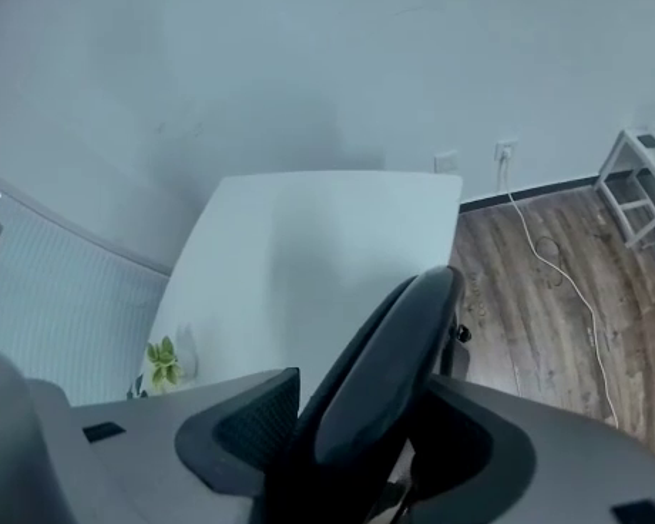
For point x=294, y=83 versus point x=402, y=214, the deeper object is point x=294, y=83.
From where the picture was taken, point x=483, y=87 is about forty-three centimetres away.
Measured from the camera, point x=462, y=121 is fifty-five centimetres away.
